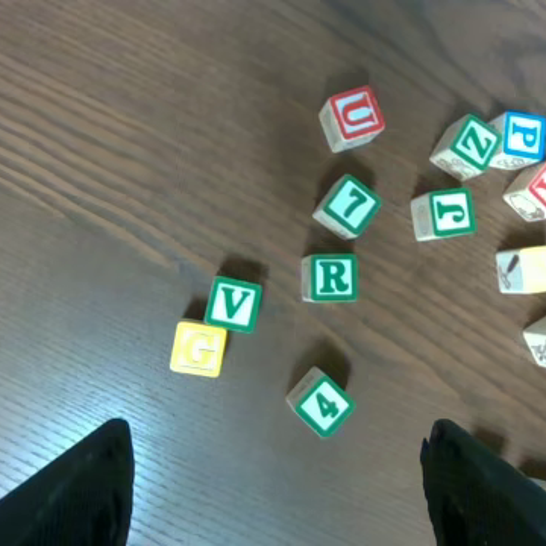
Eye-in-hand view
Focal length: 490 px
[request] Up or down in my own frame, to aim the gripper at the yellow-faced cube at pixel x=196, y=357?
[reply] down
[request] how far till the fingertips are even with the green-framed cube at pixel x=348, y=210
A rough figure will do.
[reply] roughly 230mm
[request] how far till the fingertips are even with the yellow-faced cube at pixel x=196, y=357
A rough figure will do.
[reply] roughly 176mm
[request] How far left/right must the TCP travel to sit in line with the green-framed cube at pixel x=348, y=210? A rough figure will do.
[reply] right: 47mm
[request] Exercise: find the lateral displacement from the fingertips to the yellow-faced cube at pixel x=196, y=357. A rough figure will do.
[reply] left: 47mm
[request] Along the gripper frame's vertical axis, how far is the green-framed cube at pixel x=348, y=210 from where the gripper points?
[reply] down: 30mm
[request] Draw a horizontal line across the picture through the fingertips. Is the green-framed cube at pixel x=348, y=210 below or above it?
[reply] above
